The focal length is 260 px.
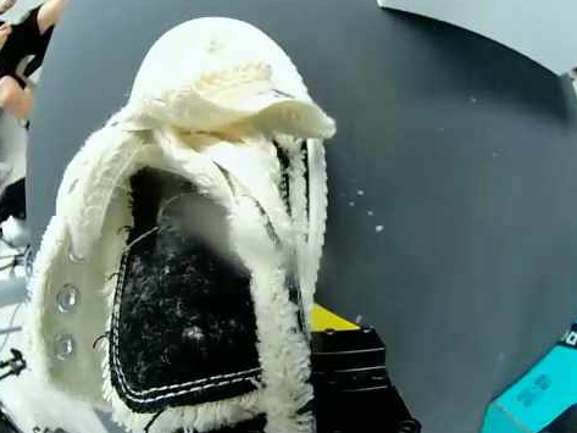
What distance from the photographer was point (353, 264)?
14.8cm

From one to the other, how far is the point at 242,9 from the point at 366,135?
13.9cm

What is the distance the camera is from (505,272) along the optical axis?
0.149m

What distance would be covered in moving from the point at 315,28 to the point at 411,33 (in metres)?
0.080

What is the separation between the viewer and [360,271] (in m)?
0.148

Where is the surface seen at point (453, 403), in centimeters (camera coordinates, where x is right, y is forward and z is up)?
(14.3, 14.7, -16.7)

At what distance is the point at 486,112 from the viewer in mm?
150

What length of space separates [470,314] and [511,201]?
0.096 m

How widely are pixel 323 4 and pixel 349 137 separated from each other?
11.8cm

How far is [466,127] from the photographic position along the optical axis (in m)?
0.150

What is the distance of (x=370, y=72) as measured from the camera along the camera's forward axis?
0.150m

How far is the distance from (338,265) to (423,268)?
5.8cm

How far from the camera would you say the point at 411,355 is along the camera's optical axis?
148 mm

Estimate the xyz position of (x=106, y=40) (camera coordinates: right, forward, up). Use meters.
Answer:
(-0.168, 0.149, 0.158)

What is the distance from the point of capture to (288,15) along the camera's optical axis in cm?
15.0

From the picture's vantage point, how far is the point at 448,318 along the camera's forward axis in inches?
5.84

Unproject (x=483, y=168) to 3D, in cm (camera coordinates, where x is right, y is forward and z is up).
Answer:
(14.5, 15.0, 3.5)

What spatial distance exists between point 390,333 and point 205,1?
289 millimetres
